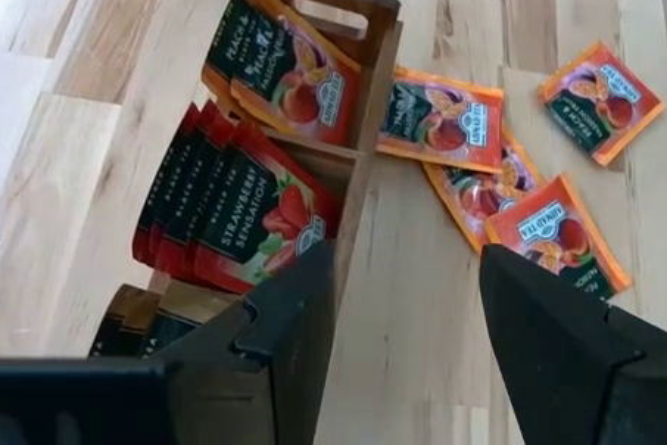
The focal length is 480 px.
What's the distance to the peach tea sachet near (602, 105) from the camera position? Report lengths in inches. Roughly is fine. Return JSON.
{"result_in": 12}

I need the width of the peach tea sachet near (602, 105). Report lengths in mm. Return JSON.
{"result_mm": 65}

